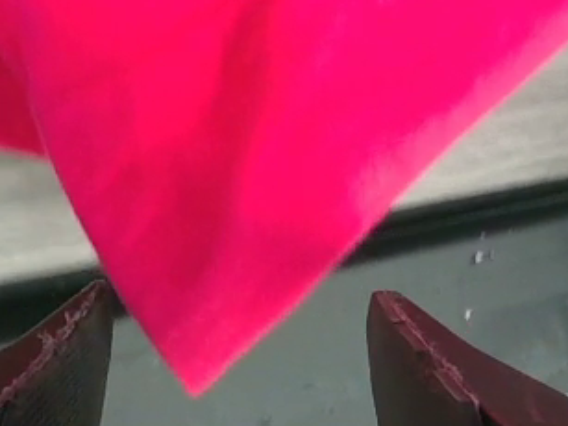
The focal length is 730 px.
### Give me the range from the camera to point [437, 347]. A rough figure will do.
~4in

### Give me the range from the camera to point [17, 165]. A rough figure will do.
~7in

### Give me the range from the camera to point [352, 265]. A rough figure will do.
~9in

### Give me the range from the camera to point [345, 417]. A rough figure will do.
~11in

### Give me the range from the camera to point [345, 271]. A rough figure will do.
~9in

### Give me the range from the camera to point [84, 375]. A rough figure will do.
~5in

